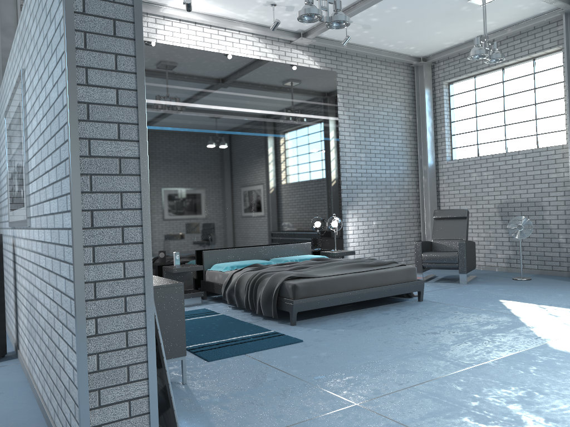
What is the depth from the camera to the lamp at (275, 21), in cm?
680.6
